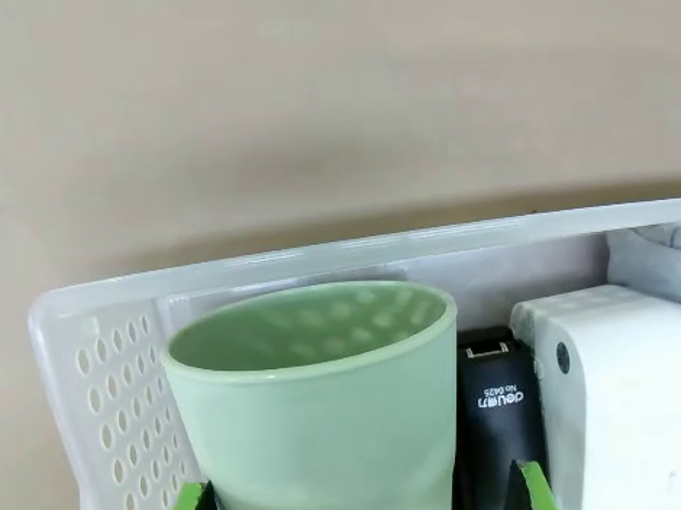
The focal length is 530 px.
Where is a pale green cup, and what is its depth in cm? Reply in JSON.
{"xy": [315, 391], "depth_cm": 10.9}
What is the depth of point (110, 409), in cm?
15.3
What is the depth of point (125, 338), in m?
0.169
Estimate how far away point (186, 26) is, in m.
0.181
